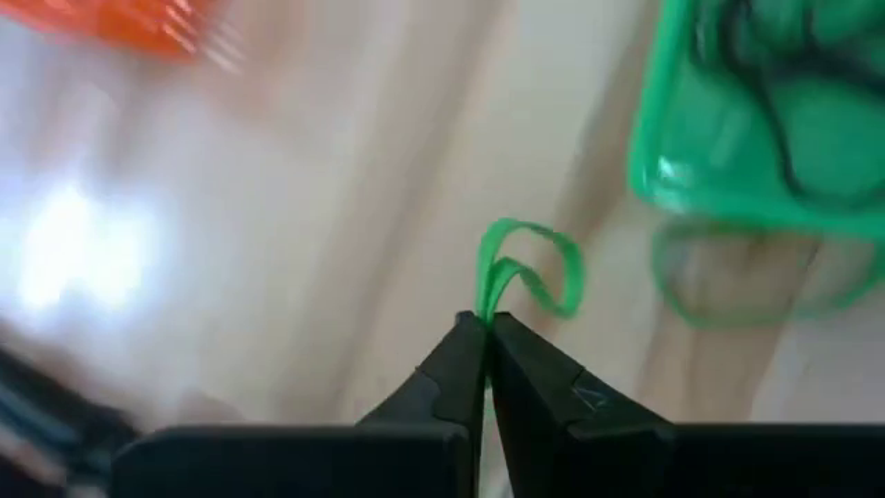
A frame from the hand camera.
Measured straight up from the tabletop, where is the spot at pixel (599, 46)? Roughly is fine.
Approximately 0 centimeters

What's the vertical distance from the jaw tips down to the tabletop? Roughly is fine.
Approximately 6 centimeters

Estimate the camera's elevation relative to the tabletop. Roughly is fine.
Approximately 17 centimeters

